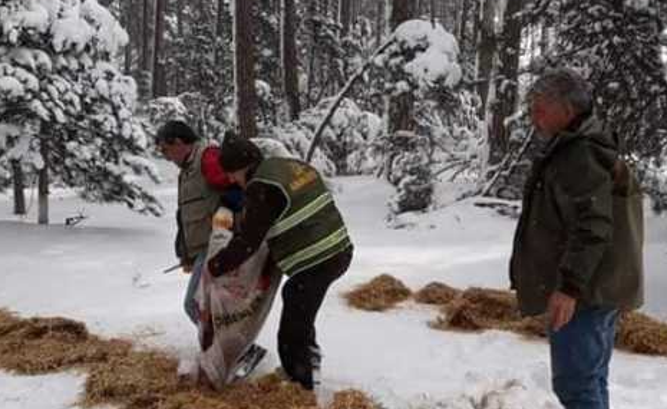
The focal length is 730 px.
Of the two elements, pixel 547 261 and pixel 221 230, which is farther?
pixel 221 230

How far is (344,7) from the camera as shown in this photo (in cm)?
2154

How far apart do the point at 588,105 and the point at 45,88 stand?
26.1 feet

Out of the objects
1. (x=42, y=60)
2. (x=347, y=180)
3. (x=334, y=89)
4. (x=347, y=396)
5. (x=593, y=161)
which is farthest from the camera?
(x=334, y=89)

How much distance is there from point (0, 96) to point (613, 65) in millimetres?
7228

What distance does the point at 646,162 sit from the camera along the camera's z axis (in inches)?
269

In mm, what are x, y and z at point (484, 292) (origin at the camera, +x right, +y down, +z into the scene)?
(1365, 790, 6650)

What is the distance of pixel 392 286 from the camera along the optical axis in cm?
698

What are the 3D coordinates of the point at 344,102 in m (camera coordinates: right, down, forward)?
(0.20, -1.72, 12.28)

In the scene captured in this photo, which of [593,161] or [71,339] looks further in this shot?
[71,339]

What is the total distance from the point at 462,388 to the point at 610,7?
151 inches

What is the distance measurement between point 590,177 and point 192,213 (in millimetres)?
2698

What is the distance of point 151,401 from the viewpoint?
14.0 feet

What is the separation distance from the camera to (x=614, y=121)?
21.0ft

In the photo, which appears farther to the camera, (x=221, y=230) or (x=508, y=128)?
(x=508, y=128)

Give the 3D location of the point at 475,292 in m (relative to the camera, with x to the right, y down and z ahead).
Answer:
(1.29, 0.79, 6.65)

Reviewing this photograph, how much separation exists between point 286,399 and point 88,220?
7977mm

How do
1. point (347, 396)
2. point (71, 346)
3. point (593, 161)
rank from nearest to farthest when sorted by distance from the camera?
1. point (593, 161)
2. point (347, 396)
3. point (71, 346)

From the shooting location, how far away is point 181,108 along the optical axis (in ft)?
51.0

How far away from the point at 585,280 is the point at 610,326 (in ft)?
1.42

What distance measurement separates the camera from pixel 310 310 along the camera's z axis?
430 centimetres

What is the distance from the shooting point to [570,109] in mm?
3057

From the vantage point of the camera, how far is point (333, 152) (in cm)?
1555
